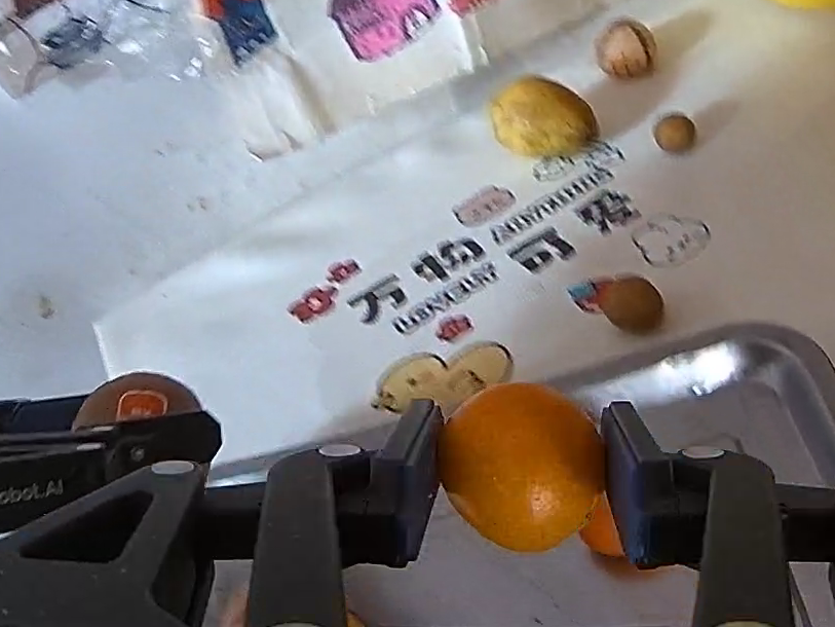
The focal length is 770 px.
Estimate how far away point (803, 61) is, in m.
0.529
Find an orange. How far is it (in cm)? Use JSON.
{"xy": [521, 467], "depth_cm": 12.3}
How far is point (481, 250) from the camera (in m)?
0.461
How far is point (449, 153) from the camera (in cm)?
56.7
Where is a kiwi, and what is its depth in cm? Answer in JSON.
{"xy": [136, 400], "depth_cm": 24.0}
